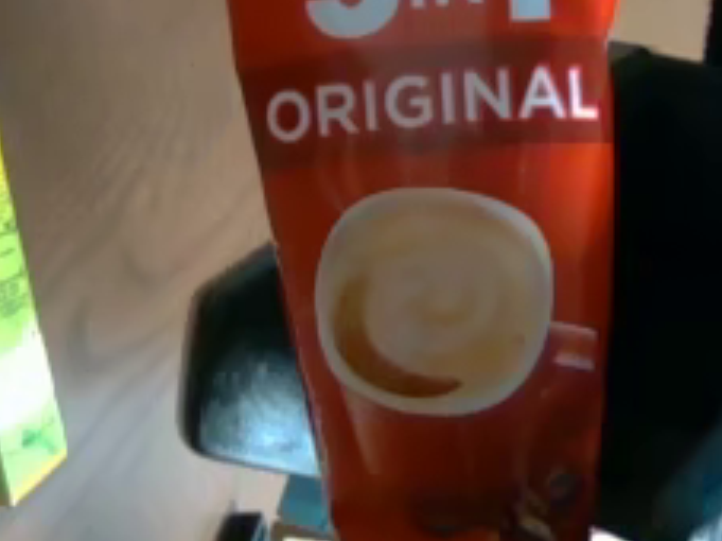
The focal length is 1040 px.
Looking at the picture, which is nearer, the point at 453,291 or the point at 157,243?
the point at 453,291

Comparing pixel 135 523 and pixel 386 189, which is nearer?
pixel 386 189

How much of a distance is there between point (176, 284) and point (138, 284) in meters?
0.058

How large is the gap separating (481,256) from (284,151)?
0.054ft

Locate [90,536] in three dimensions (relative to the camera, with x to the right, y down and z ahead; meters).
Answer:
(-0.122, 0.122, 0.473)

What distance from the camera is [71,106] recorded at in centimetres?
49.8

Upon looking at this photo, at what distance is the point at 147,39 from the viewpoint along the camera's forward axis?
0.599 metres

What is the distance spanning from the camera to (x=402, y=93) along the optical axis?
7.6 centimetres

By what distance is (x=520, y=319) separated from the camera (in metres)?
0.075

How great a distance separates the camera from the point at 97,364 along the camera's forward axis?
0.497 m

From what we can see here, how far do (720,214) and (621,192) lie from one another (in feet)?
0.045

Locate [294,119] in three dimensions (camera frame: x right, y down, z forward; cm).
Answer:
(-0.5, -1.1, 7.8)

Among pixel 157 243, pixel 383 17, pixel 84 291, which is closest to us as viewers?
pixel 383 17

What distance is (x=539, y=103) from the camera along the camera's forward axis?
7.4 cm

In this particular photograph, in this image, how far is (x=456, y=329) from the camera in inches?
2.98

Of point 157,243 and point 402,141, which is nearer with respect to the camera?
point 402,141

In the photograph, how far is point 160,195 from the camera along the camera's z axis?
23.38 inches

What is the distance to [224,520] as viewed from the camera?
651 mm

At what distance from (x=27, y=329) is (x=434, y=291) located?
27.2 centimetres

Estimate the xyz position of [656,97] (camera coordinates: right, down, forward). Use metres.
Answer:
(0.038, -0.022, 0.131)

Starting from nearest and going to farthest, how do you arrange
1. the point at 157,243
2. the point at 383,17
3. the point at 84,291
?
the point at 383,17 < the point at 84,291 < the point at 157,243
